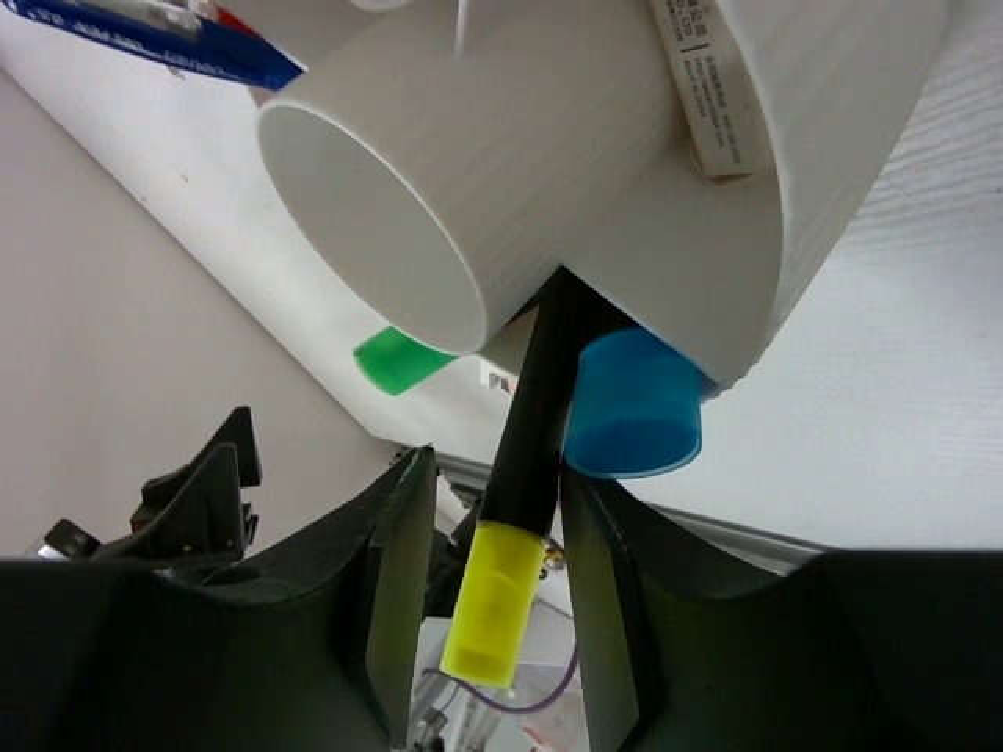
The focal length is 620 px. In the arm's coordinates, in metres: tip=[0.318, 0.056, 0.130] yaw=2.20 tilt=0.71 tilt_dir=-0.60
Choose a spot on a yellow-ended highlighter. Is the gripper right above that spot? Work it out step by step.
Yellow-ended highlighter: at (510, 583)
Going straight down, the gripper lands at: (745, 166)
Offset right in the picture ≈ 0.022 m, ignoring height (the point only appears left of the landing spot because of the viewpoint)
Offset up in the picture ≈ 0.010 m, ignoring height (the point only appears below the landing spot because of the viewpoint)
Picture right, in the arm's axes = (cos(yaw), sin(yaw)) = (cos(2.20), sin(2.20)) = (-0.589, 0.808)
Picture up, in the arm's axes = (-sin(yaw), cos(yaw)) = (-0.808, -0.589)
Move = offset right × picture right + offset up × picture up = 0.022 × (-0.589, 0.808) + 0.010 × (-0.808, -0.589) = (-0.021, 0.012) m
Target = tip + move = (0.318, 0.056) + (-0.021, 0.012) = (0.297, 0.068) m
Distance to move = √((-0.021)² + 0.012²) = 0.024 m
Lined up (within 0.02 m)? 0.024 ≥ 0.02, so no
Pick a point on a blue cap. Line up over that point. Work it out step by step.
Blue cap: at (632, 404)
Going straight down, the gripper lands at: (745, 166)
Offset right in the picture ≈ 0.022 m, ignoring height (the point only appears left of the landing spot because of the viewpoint)
Offset up in the picture ≈ 0.031 m, ignoring height (the point only appears below the landing spot because of the viewpoint)
Picture right, in the arm's axes = (cos(yaw), sin(yaw)) = (cos(2.20), sin(2.20)) = (-0.589, 0.808)
Picture up, in the arm's axes = (-sin(yaw), cos(yaw)) = (-0.808, -0.589)
Move = offset right × picture right + offset up × picture up = 0.022 × (-0.589, 0.808) + 0.031 × (-0.808, -0.589) = (-0.038, 0.000) m
Target = tip + move = (0.318, 0.056) + (-0.038, 0.000) = (0.280, 0.056) m
Distance to move = √((-0.038)² + 0.000²) = 0.038 m
Already lined up (within 0.02 m)? 0.038 ≥ 0.02, so no
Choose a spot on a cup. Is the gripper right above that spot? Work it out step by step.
Cup: at (411, 173)
Going straight down, the gripper lands at: (745, 166)
Offset right in the picture ≈ -0.023 m
Offset up in the picture ≈ 0.071 m
Picture right, in the arm's axes = (cos(yaw), sin(yaw)) = (cos(2.20), sin(2.20)) = (-0.589, 0.808)
Picture up, in the arm's axes = (-sin(yaw), cos(yaw)) = (-0.808, -0.589)
Move = offset right × picture right + offset up × picture up = -0.023 × (-0.589, 0.808) + 0.071 × (-0.808, -0.589) = (-0.044, -0.060) m
Target = tip + move = (0.318, 0.056) + (-0.044, -0.060) = (0.274, -0.004) m
Distance to move = √((-0.044)² + (-0.060)²) = 0.074 m
Lined up (within 0.02 m)? 0.074 ≥ 0.02, so no
